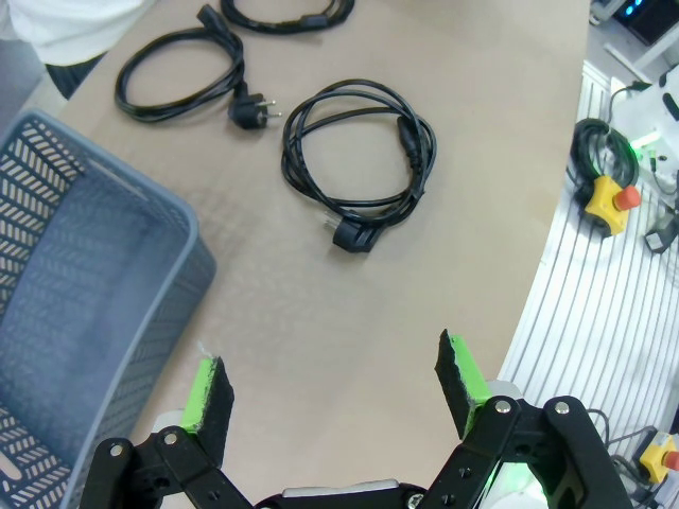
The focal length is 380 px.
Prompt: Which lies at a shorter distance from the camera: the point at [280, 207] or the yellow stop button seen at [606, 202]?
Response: The point at [280, 207]

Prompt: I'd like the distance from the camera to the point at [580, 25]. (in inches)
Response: Roughly 19.7 in

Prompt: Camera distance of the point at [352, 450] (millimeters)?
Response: Roughly 341 mm

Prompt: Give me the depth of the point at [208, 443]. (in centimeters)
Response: Roughly 10.0 cm

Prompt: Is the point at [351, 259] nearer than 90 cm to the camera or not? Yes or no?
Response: Yes

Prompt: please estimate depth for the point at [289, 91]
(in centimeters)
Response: Roughly 40.1 cm

